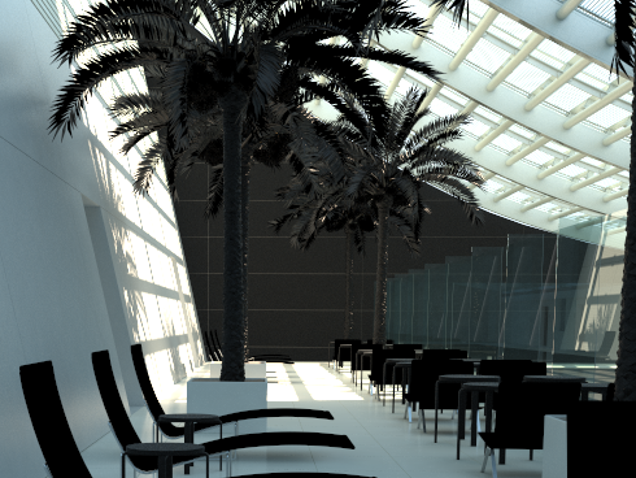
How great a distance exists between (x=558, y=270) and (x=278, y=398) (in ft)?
25.2

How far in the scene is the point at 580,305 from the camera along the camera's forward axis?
14146 millimetres

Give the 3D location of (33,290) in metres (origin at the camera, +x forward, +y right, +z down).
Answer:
(11.19, -2.83, 0.48)

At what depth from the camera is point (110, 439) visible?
12983 mm

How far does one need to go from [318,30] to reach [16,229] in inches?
209

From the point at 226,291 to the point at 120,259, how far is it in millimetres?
5418

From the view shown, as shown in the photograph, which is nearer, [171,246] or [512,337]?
[512,337]

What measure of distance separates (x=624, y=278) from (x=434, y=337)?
16.5 metres

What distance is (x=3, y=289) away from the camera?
985cm

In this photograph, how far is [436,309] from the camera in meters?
25.5

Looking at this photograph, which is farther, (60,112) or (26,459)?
(60,112)

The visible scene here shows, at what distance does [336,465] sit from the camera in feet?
35.8

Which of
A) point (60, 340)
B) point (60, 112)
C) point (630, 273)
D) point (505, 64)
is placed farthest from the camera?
point (505, 64)

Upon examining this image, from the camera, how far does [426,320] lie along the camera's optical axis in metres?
25.4

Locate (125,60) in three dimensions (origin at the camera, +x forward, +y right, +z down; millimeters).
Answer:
(14420, -2380, -2152)

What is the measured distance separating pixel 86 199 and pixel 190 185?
869 inches

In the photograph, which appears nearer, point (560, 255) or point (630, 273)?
point (630, 273)

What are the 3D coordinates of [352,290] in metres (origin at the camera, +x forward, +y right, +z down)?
(36.20, 1.07, 1.63)

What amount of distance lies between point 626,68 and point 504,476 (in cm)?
1224

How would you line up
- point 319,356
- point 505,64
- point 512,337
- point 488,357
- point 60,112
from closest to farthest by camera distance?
point 60,112
point 512,337
point 488,357
point 505,64
point 319,356

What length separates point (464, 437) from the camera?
44.4 feet

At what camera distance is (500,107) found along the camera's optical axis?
27041 millimetres

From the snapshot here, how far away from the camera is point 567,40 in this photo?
2098 cm
